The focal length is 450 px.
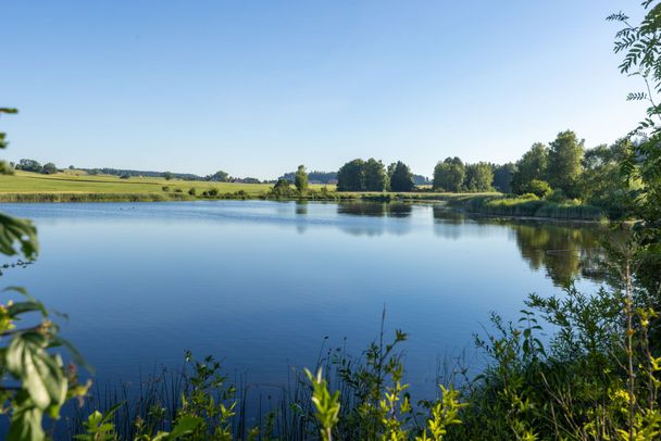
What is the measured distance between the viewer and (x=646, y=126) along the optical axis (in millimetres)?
4820

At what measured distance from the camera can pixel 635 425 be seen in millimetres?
2812

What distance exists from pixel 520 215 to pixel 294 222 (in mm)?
28530

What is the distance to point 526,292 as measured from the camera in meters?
16.7

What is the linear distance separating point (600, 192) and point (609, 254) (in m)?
50.3

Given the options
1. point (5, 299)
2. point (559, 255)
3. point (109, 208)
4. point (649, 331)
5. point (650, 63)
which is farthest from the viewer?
point (109, 208)

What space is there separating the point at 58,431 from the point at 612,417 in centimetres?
737

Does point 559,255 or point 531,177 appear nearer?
point 559,255

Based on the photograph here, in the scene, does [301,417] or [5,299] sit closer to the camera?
[301,417]

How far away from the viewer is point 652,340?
532cm

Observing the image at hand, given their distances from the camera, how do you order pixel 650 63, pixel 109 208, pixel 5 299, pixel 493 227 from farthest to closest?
pixel 109 208 > pixel 493 227 > pixel 5 299 > pixel 650 63

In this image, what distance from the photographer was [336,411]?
131 centimetres

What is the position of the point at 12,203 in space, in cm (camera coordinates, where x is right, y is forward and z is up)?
(-4290, 6091, 227)

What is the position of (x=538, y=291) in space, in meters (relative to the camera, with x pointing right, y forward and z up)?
(7.77, 16.84, -2.66)

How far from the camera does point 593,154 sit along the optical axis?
58.5 meters

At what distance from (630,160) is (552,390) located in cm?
273

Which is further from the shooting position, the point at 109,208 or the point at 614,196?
the point at 109,208

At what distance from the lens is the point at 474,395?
5.79 meters

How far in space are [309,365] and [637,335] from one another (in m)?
5.96

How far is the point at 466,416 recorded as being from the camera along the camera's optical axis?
15.8 ft

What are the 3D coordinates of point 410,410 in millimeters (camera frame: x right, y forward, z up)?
(482, 2721, -1143)

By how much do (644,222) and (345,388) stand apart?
4.72 m

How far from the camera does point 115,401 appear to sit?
6887 millimetres
